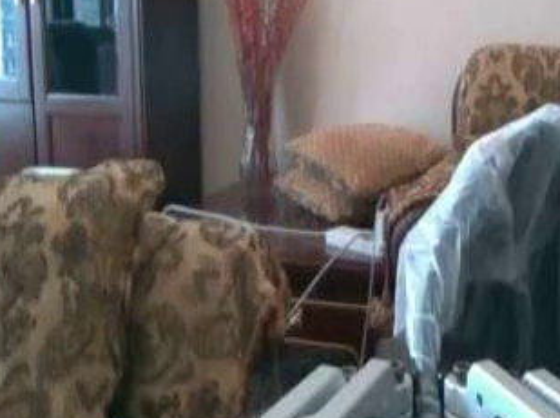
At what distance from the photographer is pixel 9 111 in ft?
8.512

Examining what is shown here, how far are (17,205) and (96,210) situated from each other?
15.2 cm

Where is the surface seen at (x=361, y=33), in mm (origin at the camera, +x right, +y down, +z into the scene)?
(346, -555, 2422)

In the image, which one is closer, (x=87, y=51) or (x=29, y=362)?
(x=29, y=362)

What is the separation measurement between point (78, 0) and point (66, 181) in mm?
1517

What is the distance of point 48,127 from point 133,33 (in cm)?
48.3

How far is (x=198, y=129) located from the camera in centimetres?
273.2

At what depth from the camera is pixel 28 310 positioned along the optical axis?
1.066 metres

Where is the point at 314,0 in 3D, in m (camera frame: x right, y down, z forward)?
(0.153, -0.669, 2.489)

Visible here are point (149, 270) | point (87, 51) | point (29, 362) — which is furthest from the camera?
point (87, 51)

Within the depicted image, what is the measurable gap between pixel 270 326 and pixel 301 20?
1592 millimetres

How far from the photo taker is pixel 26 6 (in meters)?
2.484

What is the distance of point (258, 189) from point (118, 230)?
1.227m

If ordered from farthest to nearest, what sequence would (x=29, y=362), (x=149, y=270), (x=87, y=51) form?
(x=87, y=51) > (x=149, y=270) > (x=29, y=362)

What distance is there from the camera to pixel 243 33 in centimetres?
237.6

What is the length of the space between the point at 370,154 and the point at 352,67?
584mm

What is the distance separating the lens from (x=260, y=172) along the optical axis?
241.4 cm

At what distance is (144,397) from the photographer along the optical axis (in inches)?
42.86

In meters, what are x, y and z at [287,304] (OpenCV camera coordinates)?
(0.023, 0.152, 1.306)

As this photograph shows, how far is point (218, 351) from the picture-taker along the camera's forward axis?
107.1cm

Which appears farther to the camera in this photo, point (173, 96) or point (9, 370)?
point (173, 96)

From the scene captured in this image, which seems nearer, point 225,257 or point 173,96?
point 225,257

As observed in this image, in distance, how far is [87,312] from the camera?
1063 mm
